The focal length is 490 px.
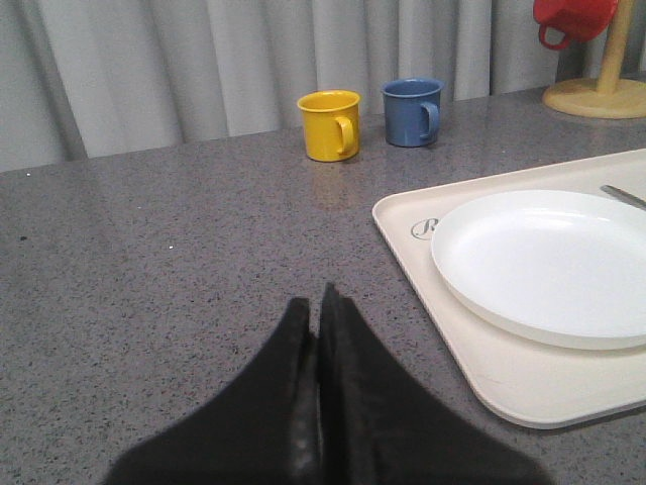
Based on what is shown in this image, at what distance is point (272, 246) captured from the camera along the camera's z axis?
1.484ft

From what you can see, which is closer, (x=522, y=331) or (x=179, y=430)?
(x=179, y=430)

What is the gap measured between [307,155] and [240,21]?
0.646ft

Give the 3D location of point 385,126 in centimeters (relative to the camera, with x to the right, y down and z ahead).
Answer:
(8.7, -13.2, 70.1)

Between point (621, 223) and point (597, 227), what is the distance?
18mm

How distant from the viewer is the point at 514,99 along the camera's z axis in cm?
74.7

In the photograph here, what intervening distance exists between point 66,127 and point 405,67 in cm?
48.8

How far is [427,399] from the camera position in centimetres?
7.5

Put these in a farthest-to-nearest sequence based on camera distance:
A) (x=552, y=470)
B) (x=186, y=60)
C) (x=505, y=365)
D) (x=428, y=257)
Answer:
(x=186, y=60) > (x=428, y=257) > (x=505, y=365) > (x=552, y=470)

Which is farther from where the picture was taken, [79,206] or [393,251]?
[79,206]

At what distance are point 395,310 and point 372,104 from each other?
0.46 metres

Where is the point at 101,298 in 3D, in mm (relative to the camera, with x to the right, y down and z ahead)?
(-182, 64, 408)

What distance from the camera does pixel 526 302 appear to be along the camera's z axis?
350mm

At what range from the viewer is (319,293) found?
0.38 metres

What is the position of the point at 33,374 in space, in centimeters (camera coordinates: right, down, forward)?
(-19.7, 10.5, 33.9)

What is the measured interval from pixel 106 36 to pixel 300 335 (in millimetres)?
648

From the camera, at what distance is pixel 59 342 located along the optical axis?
36.6 centimetres

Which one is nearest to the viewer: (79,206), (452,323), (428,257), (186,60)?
(452,323)

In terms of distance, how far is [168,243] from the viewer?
47.5 cm

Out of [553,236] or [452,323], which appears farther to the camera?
[553,236]

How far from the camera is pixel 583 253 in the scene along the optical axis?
1.289 feet

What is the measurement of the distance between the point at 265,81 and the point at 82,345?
0.45 metres

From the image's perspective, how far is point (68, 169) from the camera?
674mm
